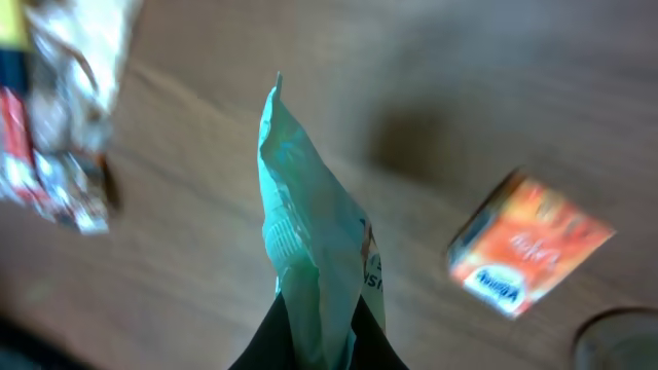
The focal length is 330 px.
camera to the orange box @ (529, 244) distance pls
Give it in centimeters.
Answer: 18.6
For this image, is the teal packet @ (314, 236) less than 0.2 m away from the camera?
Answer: yes
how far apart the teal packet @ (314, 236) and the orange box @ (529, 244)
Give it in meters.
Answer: 0.158
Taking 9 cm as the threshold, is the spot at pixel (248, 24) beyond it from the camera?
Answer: yes
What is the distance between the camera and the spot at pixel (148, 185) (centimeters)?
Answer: 28.6
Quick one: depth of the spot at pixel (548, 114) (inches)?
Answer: 7.3
